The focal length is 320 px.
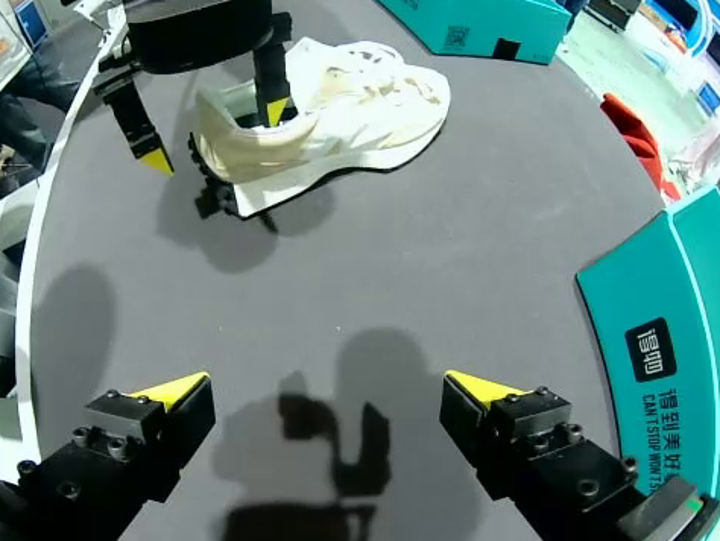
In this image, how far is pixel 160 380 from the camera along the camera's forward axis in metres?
0.225

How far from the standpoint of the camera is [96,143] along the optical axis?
1.048 ft

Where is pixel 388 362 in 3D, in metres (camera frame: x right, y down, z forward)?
(0.023, 0.074, 0.253)

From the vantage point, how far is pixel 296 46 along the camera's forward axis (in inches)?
9.37

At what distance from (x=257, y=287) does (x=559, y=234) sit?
0.327m

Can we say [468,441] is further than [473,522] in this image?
No

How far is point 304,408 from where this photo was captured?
233mm

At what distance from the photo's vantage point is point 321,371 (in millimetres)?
245

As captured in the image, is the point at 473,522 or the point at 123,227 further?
the point at 123,227

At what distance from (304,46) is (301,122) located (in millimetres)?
84

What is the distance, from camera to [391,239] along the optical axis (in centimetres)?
29.5

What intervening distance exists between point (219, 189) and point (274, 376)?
0.614 ft

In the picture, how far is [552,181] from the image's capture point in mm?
349

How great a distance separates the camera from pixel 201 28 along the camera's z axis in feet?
0.292

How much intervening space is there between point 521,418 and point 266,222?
0.269 meters

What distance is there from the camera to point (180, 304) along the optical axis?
0.253m

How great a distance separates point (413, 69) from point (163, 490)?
37.3 cm

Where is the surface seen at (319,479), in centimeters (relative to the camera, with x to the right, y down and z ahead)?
(-2.7, 16.3, 21.2)

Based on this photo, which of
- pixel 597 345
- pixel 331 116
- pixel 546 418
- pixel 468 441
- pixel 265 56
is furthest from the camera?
pixel 597 345

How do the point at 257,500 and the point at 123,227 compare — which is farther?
the point at 123,227

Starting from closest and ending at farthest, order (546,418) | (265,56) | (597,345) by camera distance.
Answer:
1. (546,418)
2. (265,56)
3. (597,345)

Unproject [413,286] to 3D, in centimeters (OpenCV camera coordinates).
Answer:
(4.7, 1.4, 27.9)

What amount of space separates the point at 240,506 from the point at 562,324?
1.105ft
